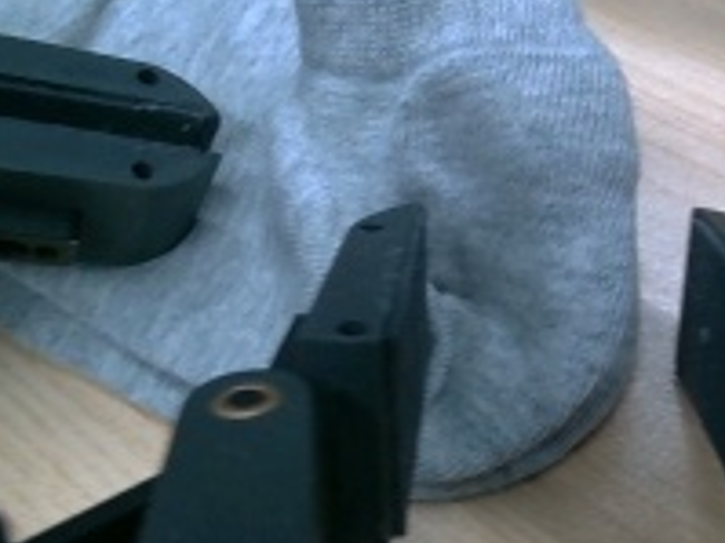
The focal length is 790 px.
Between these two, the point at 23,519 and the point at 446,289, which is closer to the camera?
the point at 446,289

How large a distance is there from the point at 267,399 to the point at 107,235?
7.1cm

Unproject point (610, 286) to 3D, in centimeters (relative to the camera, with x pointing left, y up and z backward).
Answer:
(-2.7, -0.2, -8.4)

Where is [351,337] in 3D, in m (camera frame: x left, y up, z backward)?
(0.001, -0.005, -0.066)

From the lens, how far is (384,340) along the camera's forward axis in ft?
0.22

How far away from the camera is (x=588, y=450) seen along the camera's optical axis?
103mm

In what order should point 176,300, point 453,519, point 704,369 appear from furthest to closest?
1. point 176,300
2. point 453,519
3. point 704,369

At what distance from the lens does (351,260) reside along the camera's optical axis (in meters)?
0.08

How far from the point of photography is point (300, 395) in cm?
6.4

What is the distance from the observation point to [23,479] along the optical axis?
0.421 ft

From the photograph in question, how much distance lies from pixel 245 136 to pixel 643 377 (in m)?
0.07

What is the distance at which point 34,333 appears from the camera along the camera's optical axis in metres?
0.14

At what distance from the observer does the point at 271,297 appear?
112 mm

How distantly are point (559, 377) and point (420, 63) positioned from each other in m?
0.04

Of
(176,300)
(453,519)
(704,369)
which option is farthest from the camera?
(176,300)

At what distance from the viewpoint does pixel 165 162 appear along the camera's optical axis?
0.12 m

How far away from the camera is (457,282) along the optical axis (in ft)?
0.32

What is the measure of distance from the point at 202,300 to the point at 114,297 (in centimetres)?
2.1

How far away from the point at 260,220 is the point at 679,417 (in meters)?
0.07

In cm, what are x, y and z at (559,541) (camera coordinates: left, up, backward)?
(-2.5, -3.4, -9.9)

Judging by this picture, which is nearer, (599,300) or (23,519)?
(599,300)
